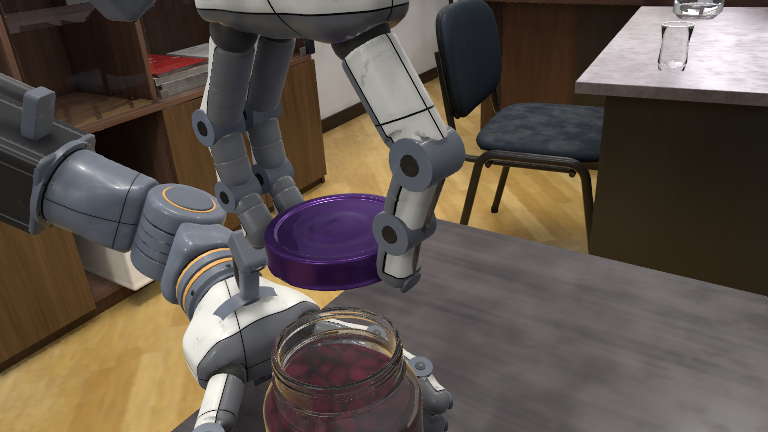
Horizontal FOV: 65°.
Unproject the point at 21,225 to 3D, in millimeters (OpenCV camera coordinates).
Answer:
(-288, 8, 477)

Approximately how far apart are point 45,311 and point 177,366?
0.430 m

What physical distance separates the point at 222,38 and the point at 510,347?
14.01 inches

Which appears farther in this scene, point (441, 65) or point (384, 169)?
point (384, 169)

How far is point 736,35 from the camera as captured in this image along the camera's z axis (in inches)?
64.07

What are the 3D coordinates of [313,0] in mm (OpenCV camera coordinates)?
(-23, -69, 194)

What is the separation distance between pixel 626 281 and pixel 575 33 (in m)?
2.200

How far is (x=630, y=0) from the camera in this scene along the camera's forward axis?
7.387 ft

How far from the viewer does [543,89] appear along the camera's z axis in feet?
8.857

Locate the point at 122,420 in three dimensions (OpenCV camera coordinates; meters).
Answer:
(-0.646, 0.505, 1.483)

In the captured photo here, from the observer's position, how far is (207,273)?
41.9 cm

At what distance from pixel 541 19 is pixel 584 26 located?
0.194 m

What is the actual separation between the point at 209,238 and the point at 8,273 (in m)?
1.463

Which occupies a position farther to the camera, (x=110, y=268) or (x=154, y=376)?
(x=110, y=268)

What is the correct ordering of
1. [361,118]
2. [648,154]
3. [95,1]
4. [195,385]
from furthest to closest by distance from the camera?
[361,118]
[195,385]
[648,154]
[95,1]

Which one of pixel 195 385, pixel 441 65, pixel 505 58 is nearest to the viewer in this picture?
pixel 195 385

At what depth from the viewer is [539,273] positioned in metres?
0.593

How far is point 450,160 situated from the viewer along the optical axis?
0.211 m

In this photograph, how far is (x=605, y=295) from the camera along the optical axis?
55.3cm

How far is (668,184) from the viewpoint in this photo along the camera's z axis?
1.375 m

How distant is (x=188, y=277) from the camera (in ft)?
1.392

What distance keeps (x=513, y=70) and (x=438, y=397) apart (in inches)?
100.95

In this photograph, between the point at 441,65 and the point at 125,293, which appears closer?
the point at 441,65
